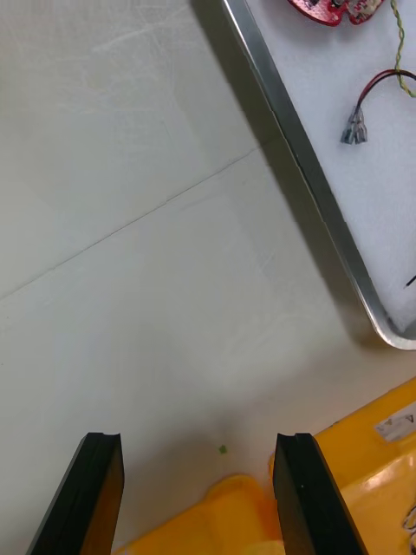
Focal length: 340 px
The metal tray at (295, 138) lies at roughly 8.1 inches from the camera.
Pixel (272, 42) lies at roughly 8.5 inches from the camera.
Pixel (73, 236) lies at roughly 8.7 inches from the camera.
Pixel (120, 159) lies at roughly 8.5 inches from the camera.
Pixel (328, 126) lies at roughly 9.2 inches from the camera.
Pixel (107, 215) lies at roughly 8.7 inches from the camera.
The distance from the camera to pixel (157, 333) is 9.5 inches.
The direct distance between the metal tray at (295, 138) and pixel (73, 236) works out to 6.0 inches.
